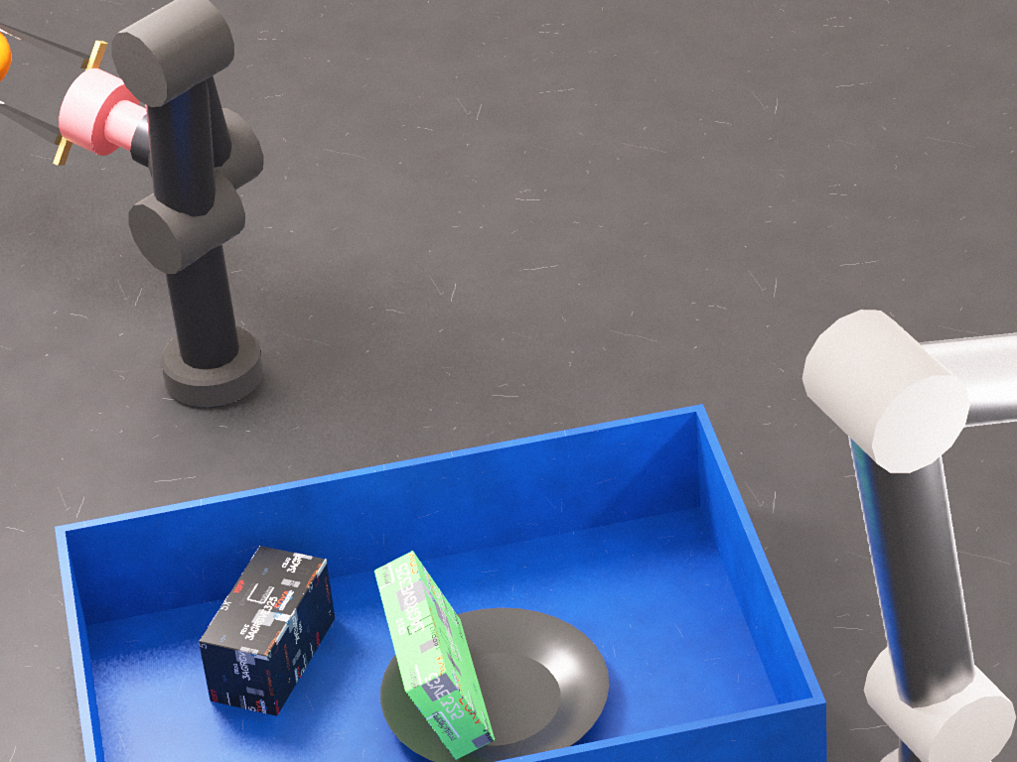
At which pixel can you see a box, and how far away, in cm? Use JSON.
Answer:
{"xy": [433, 656], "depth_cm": 251.5}

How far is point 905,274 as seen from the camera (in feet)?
10.11

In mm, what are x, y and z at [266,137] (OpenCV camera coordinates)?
(-272, -274, 3363)

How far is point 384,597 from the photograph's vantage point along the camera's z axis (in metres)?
2.60

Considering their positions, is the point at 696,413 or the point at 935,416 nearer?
the point at 935,416

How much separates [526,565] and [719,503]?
193mm

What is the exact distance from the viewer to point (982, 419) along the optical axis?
219.5 centimetres

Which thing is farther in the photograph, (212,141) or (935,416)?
(212,141)

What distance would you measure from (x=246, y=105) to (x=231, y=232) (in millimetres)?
537

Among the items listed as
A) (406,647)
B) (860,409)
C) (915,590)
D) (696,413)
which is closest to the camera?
(860,409)

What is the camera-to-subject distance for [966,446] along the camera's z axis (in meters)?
2.86

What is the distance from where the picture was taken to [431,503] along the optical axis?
275.1cm

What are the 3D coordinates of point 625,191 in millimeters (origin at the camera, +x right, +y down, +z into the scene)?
(126, -204, 3231)

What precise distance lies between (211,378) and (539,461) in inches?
15.91

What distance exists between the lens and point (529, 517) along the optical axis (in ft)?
9.14

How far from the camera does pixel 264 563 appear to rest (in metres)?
2.69

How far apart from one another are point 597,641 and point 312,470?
0.38 m

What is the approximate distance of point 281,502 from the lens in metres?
2.71
